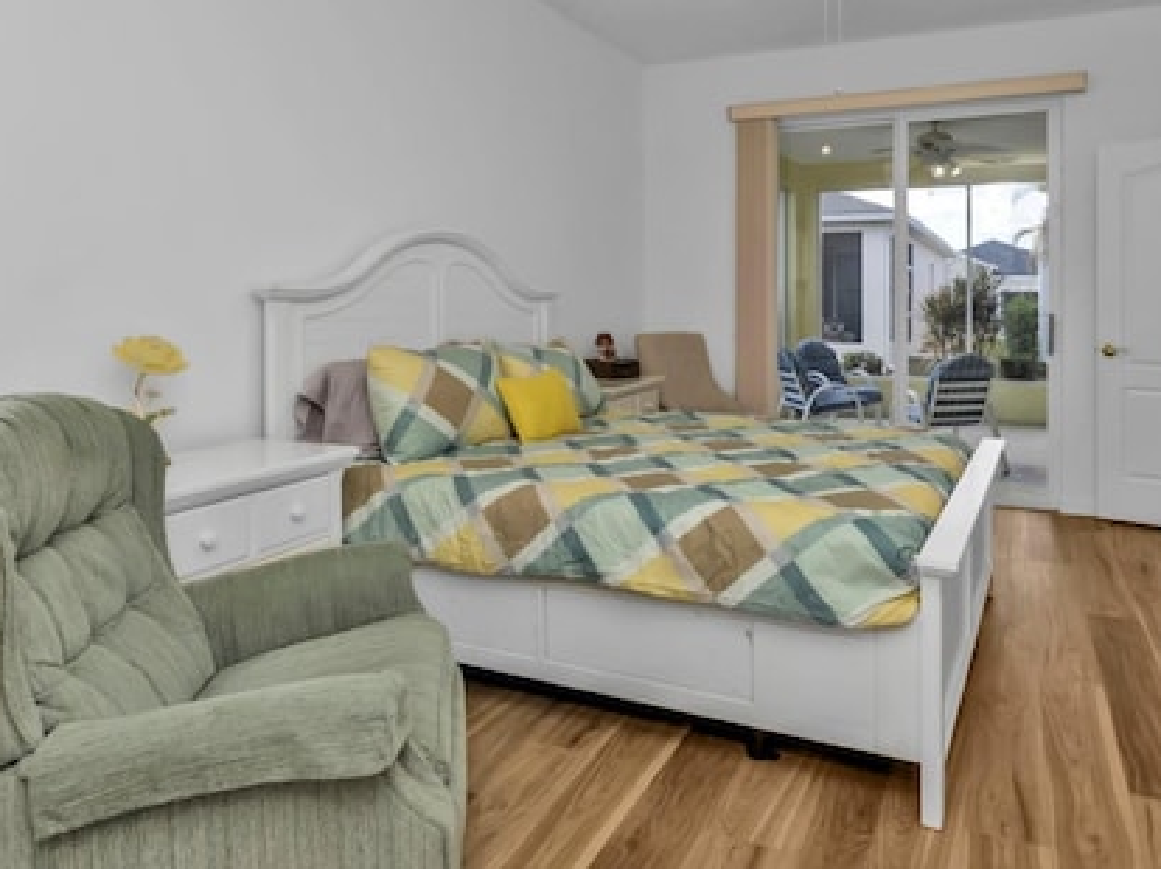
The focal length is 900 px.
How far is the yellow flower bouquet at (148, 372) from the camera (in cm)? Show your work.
Endpoints: (151, 334), (151, 424)
Real size ≈ 23.5 cm
Apparent size = 424 - 334 = 90 px
Depth = focal length · real size / apparent size = 900 · 23.5 / 90 = 235.0 cm
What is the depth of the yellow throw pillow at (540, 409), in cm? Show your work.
Endpoints: (506, 414), (576, 396)
Real size ≈ 26.3 cm
Apparent size = √((576 - 506)² + (414 - 396)²) = 72 px
Depth = focal length · real size / apparent size = 900 · 26.3 / 72 = 328.8 cm
